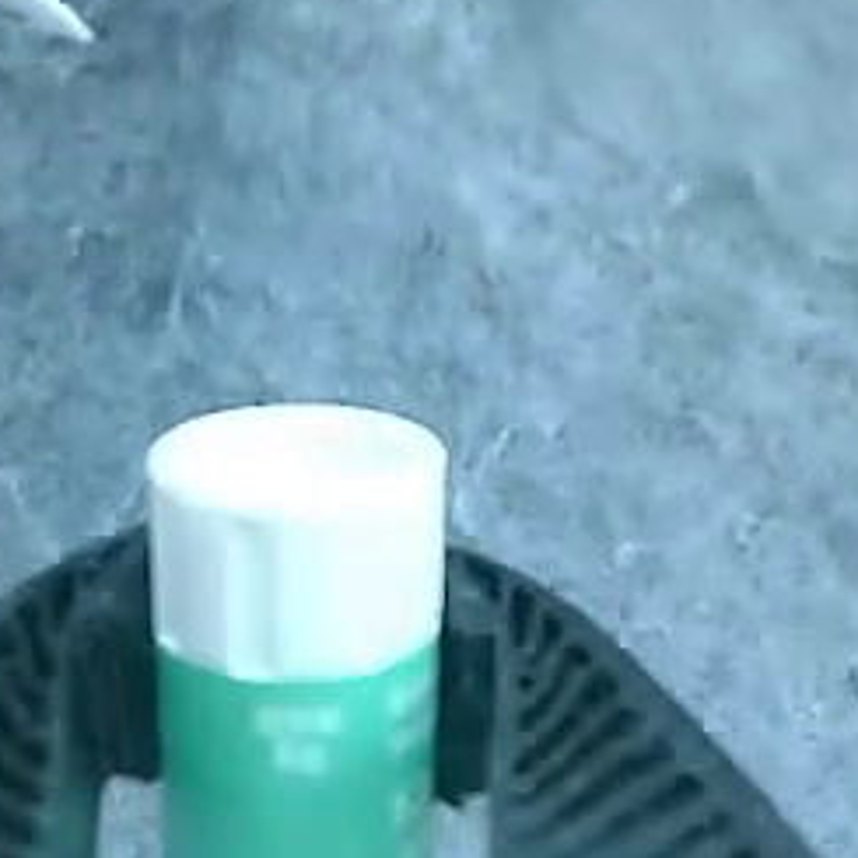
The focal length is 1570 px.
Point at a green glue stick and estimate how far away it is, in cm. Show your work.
Location: (295, 513)
Edges: (162, 765), (432, 765)
Span in pixels = 432 - 162 = 270 px
Physical span: about 2.0 cm
Depth = focal length * physical span / span in pixels = 1570 * 2.0 / 270 = 11.6 cm
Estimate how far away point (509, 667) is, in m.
0.113
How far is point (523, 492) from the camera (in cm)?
22.4
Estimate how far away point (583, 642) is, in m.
0.114
